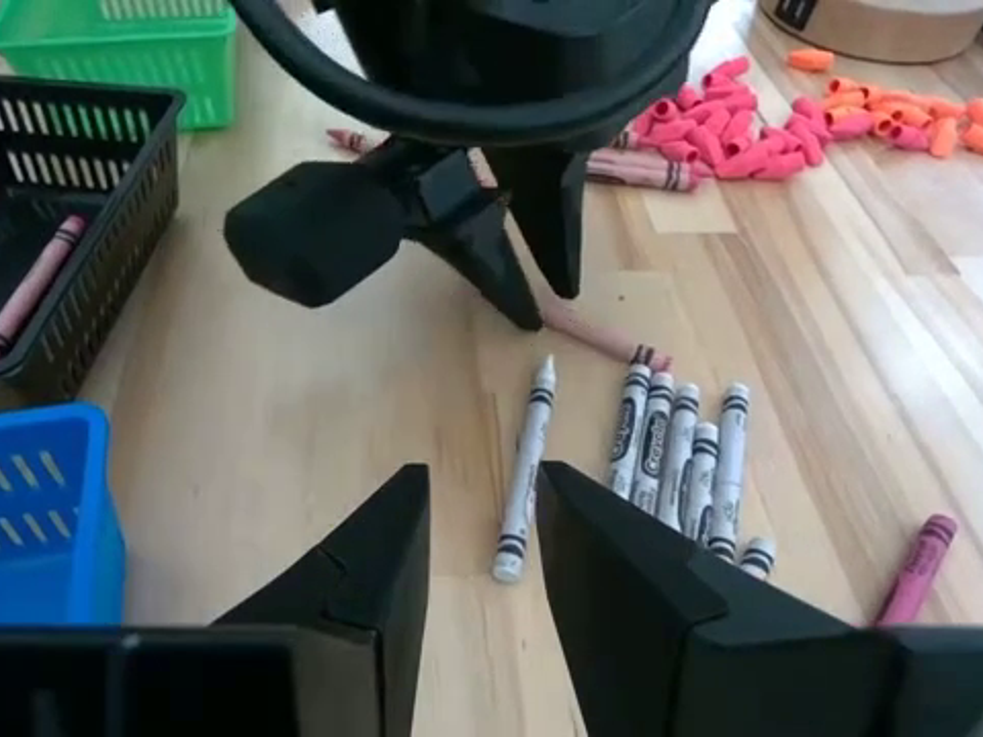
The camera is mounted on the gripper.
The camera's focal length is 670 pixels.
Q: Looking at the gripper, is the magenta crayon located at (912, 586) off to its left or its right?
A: right
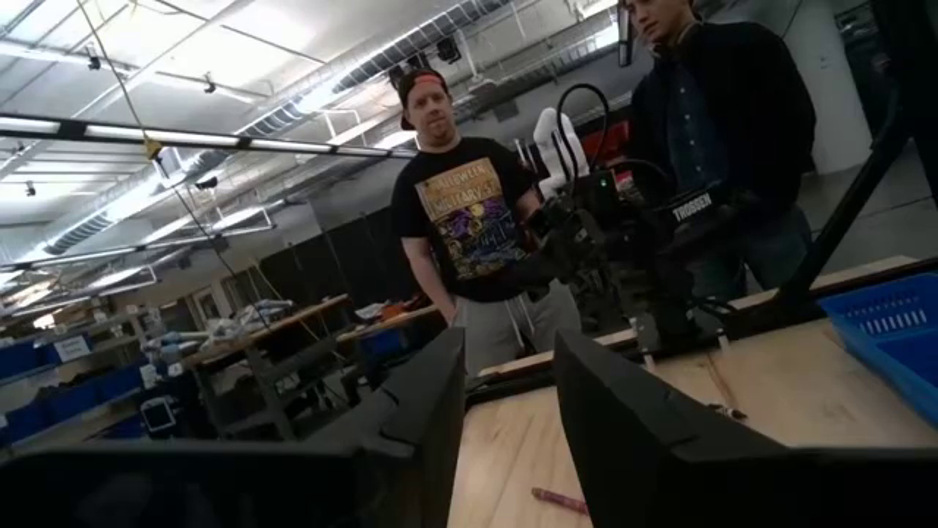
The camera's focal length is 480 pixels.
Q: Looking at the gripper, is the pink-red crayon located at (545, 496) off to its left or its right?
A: right
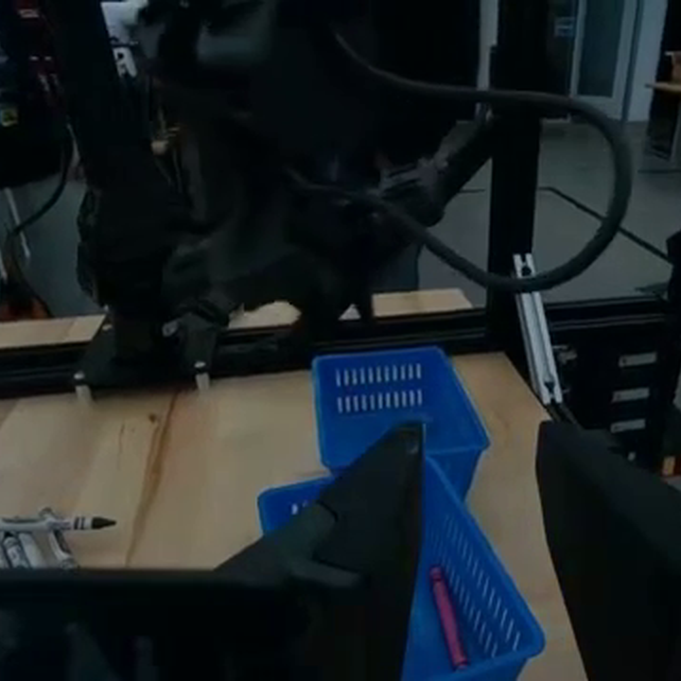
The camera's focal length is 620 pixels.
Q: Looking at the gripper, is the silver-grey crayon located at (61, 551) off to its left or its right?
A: left
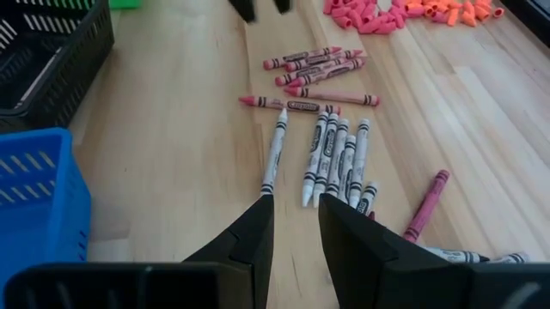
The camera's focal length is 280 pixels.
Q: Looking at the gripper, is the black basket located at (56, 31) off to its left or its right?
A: left
